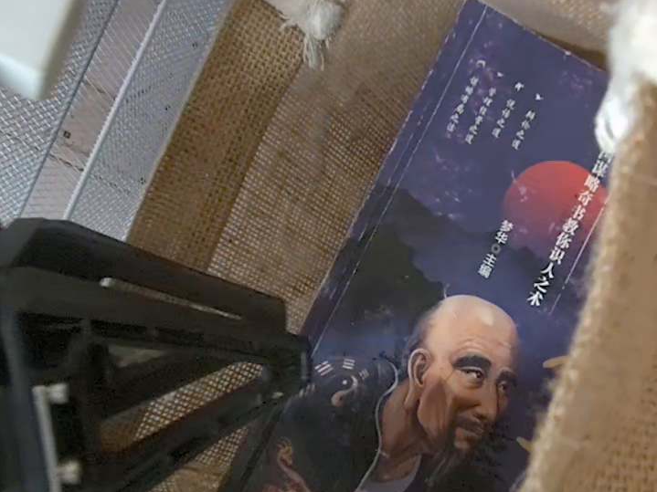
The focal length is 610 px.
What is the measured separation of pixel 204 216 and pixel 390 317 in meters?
0.090

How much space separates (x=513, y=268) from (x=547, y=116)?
47 mm

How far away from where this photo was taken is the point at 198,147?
0.251 meters

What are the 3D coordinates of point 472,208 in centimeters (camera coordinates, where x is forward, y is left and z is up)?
(20.0, -4.8, 1.1)

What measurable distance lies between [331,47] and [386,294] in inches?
3.81

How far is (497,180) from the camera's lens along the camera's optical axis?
7.81 inches

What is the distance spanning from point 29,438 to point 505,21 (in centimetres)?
17.4

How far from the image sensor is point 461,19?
0.209m

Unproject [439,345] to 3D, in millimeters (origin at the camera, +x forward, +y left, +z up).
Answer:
(198, -37, -31)

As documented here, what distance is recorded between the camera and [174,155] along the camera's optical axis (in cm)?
24.8

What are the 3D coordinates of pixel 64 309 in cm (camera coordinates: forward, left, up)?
(15.9, 5.9, -1.5)

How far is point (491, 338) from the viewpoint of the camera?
194mm

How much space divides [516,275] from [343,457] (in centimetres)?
8.2

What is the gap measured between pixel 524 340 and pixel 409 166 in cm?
6.6

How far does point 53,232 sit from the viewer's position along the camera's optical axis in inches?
6.85

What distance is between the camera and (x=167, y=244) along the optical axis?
253mm

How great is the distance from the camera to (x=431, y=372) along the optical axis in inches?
7.78

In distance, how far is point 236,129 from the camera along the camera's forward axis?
253 millimetres
